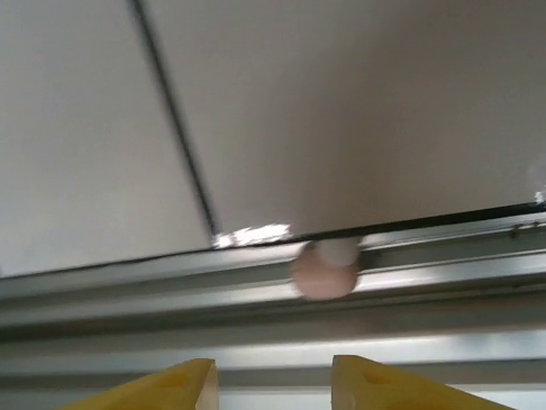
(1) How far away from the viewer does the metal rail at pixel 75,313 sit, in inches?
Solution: The depth is 7.1in.
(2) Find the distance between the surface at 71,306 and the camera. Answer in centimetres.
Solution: Its depth is about 18.2cm.
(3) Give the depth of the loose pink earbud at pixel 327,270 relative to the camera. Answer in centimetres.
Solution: I'd estimate 12.7cm.
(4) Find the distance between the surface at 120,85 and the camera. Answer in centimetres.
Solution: That's 12.2cm.
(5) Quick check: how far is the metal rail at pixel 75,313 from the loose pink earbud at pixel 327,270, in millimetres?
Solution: It's about 114mm.
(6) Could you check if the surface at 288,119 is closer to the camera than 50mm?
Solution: nope
